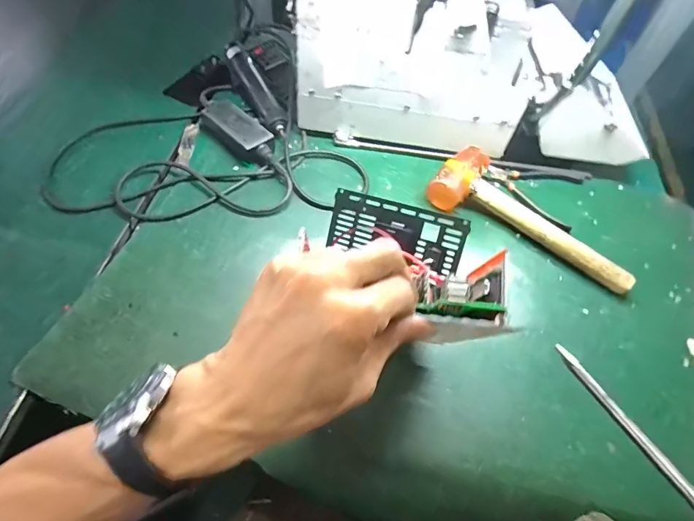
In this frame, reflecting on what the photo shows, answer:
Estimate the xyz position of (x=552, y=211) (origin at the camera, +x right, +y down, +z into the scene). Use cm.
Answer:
(30.0, -7.2, 60.7)

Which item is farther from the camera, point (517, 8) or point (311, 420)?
point (517, 8)

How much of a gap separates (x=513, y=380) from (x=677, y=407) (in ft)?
0.599

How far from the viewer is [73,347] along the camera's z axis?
17.67 inches

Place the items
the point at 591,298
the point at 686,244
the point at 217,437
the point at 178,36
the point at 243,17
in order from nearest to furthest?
the point at 217,437 → the point at 591,298 → the point at 686,244 → the point at 243,17 → the point at 178,36

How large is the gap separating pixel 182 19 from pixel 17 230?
0.607 meters

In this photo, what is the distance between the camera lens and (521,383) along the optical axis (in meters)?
0.462

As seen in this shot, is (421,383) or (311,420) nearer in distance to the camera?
(311,420)

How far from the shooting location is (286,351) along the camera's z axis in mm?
198

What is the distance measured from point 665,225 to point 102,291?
30.22 inches

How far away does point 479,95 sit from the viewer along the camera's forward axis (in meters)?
0.573

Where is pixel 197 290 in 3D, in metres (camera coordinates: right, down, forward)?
(-0.183, 0.037, 0.509)

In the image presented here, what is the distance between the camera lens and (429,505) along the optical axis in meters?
0.422

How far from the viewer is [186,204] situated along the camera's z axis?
568 mm

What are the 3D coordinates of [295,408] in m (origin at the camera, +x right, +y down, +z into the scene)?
(-0.025, 0.072, 0.202)

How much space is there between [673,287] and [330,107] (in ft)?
1.737

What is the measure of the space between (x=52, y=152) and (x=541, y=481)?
742mm

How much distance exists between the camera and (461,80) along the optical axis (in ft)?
1.831

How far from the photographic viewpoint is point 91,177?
0.563 m

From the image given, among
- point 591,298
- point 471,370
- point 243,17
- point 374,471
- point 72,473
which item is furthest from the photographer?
point 243,17

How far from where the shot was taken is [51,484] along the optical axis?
0.791 ft

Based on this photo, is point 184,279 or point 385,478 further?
point 184,279

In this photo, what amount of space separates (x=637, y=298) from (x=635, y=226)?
130 mm
